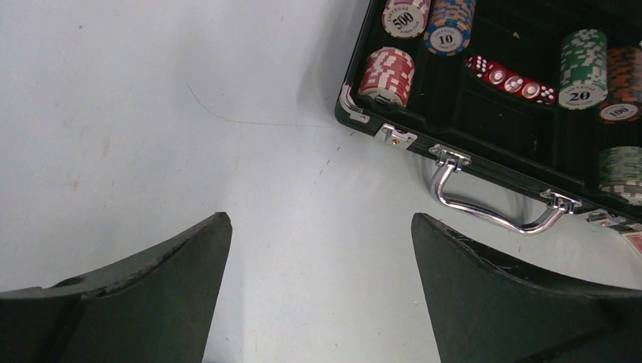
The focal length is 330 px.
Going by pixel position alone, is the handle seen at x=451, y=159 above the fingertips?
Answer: Yes
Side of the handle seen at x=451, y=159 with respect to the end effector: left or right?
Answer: Right
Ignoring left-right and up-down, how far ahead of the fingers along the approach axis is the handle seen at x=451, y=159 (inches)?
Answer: Approximately 3.6 inches
